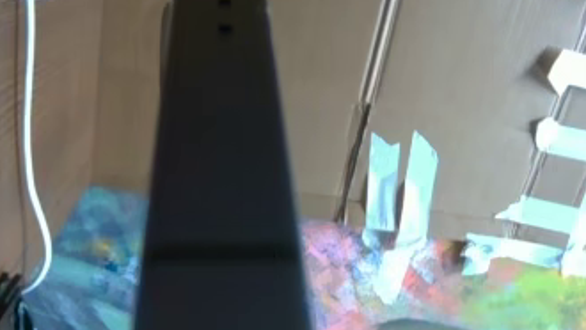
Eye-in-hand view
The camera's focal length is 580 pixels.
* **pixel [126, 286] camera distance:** 1.029 meters
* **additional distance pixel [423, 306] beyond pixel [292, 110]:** 0.152 meters
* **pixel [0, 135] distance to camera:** 0.508 meters
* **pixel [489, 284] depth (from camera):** 1.088 meters
